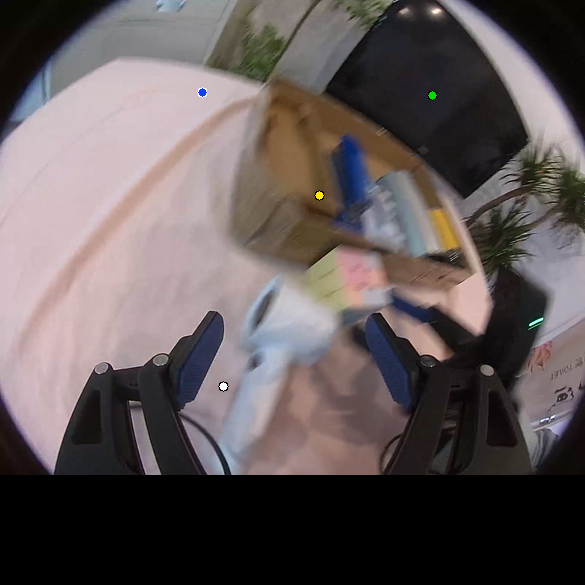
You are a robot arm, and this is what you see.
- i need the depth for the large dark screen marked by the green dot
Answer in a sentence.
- The estimated depth of the large dark screen marked by the green dot from the camera is 64.4 centimeters.
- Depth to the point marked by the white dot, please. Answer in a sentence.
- In this image, the depth of the point marked by the white dot is roughly 14.6 centimeters.
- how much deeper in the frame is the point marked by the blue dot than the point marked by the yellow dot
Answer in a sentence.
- Along the optical axis, the point marked by the blue dot is offset behind the point marked by the yellow dot by 9.5 centimeters.
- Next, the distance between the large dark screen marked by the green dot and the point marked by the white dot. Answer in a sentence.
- The vector from the large dark screen marked by the green dot to the point marked by the white dot has a length of 110.1 centimeters.
